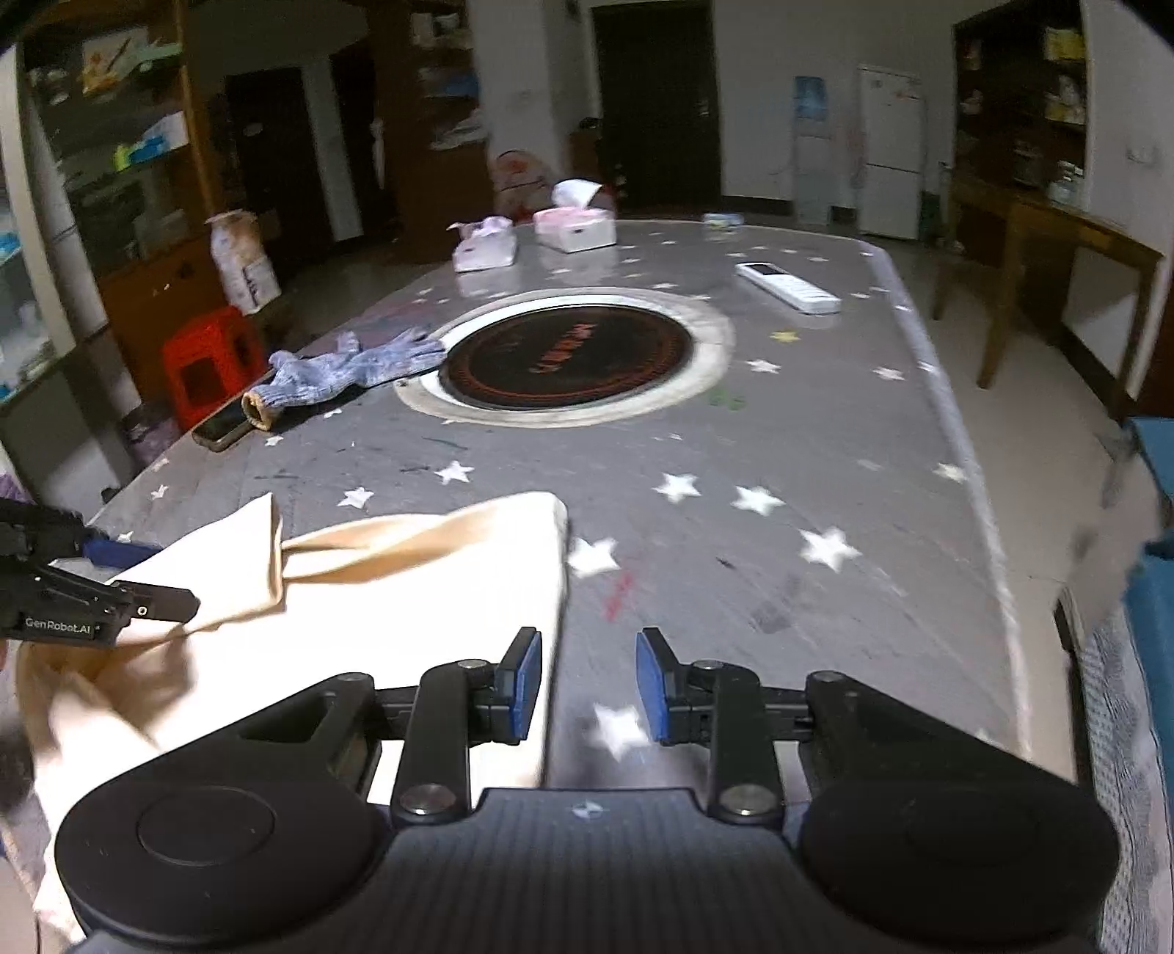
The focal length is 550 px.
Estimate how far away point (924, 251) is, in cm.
326.5
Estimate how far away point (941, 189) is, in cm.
311.8
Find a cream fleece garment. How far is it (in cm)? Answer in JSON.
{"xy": [389, 597], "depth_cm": 26.0}
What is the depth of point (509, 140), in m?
3.510
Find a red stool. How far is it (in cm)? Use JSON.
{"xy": [213, 356], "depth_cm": 159.3}
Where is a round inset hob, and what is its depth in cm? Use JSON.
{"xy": [564, 356], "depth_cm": 48.5}
